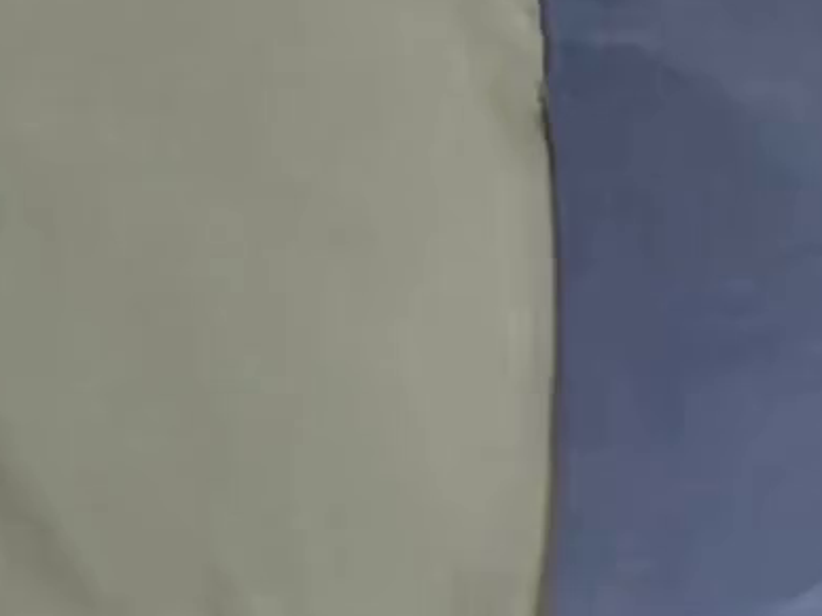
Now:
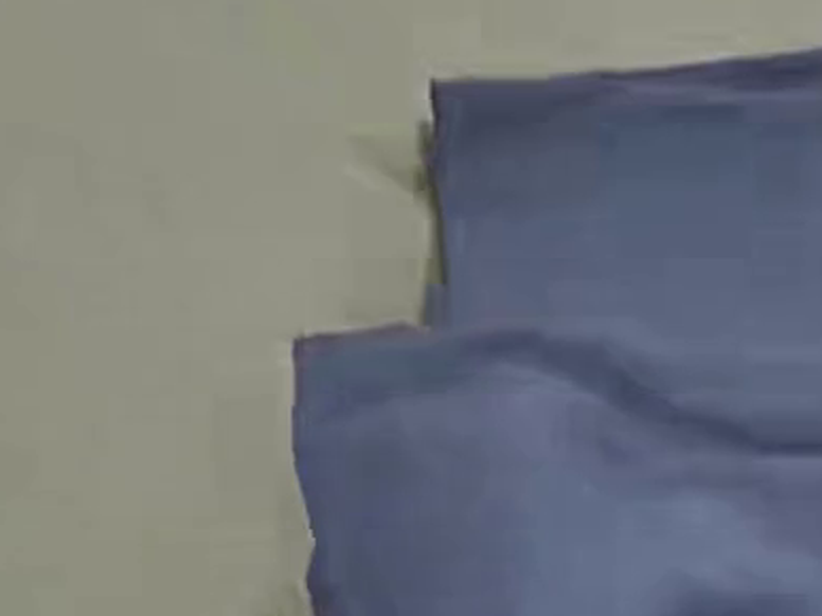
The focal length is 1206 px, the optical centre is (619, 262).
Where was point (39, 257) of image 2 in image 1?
[105, 39]
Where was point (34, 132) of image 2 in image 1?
out of view
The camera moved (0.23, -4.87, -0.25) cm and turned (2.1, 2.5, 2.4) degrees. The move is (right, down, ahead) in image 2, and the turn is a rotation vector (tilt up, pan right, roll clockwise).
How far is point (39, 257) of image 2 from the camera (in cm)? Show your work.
Same point in image 1: (105, 39)
Lens distortion: too large to triangulate
Estimated depth ~ 35.3 cm
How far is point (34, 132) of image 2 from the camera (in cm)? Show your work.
Same point in image 1: out of view, so can't triangulate
Estimated depth ~ 40.3 cm
